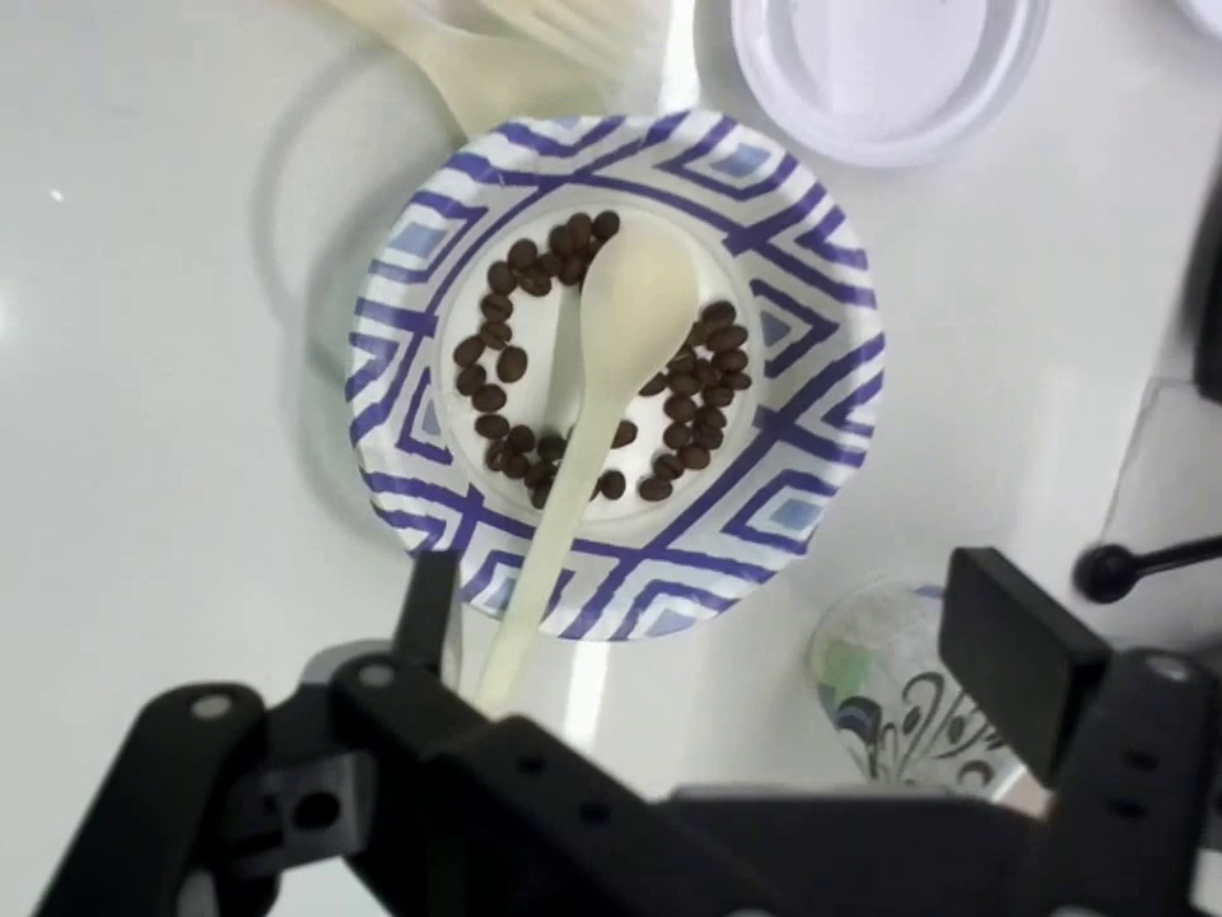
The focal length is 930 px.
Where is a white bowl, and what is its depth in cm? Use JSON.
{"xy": [881, 78], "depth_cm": 27.3}
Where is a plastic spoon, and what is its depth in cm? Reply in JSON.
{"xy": [638, 307], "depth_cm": 28.2}
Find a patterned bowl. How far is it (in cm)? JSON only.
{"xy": [672, 558], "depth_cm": 29.0}
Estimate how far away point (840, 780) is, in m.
0.351
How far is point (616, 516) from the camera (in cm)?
30.3
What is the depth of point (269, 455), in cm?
28.6
